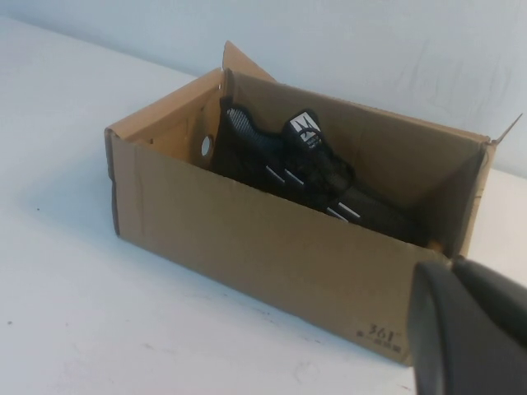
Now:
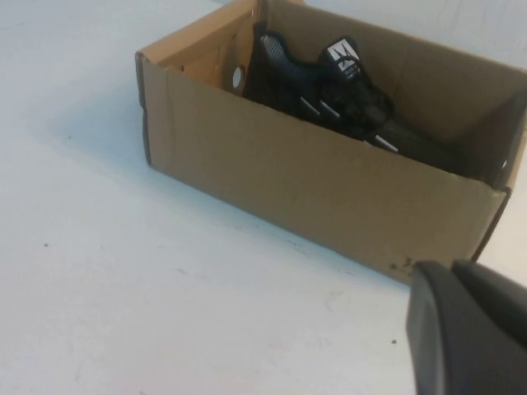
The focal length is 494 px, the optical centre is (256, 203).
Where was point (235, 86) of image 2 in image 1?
[204, 155]
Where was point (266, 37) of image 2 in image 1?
[232, 110]
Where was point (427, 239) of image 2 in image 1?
[390, 306]
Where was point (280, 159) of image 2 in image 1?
[246, 229]
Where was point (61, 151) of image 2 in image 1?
[28, 223]
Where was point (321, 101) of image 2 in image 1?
[286, 170]
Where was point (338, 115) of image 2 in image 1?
[303, 183]
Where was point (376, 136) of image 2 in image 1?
[339, 203]
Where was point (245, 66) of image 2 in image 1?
[214, 135]
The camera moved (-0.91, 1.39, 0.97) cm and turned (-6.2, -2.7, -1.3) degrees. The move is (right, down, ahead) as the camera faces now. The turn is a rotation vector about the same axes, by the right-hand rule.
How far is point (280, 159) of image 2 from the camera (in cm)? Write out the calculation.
In image 1: (246, 229)
Lens distortion: small
With the camera's turn undone = (246, 229) rotated by (6.2, 2.7, 1.3) degrees = (269, 176)
Parallax in y = 176 - 159 = 17 px
Pixels from centre = 176 - 203 = -27 px
Depth = (focal length · move down - pixels from centre · move ahead) / parallax = (494 · 1.39 - (-27) · 0.97) / 17 = (686.66 - (-26.19)) / 17 = 712.85 / 17 = 41.9 cm
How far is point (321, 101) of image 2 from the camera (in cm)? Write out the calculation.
In image 1: (286, 170)
Lens distortion: small
With the camera's turn undone = (286, 170) rotated by (6.2, 2.7, 1.3) degrees = (311, 116)
Parallax in y = 116 - 101 = 15 px
Pixels from centre = 116 - 203 = -87 px
Depth = (focal length · move down - pixels from centre · move ahead) / parallax = (494 · 1.39 - (-87) · 0.97) / 15 = (686.66 - (-84.39)) / 15 = 771.05 / 15 = 51.4 cm
